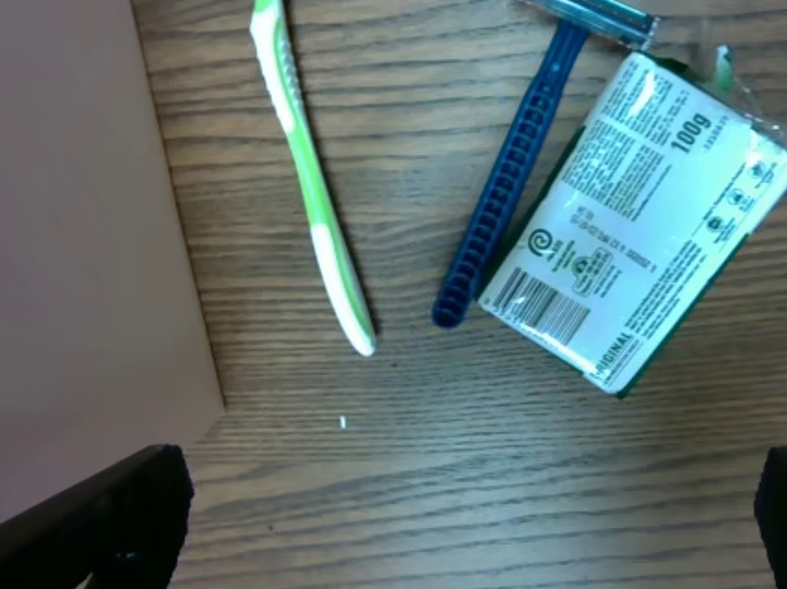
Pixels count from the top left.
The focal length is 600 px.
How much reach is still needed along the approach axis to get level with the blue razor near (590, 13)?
about 109 mm
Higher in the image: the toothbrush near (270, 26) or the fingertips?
the toothbrush near (270, 26)
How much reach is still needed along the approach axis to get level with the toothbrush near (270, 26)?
about 127 mm
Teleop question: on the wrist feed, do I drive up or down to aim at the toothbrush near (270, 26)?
up
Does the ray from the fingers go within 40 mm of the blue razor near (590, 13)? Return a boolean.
false
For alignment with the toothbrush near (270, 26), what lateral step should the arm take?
left: 61 mm
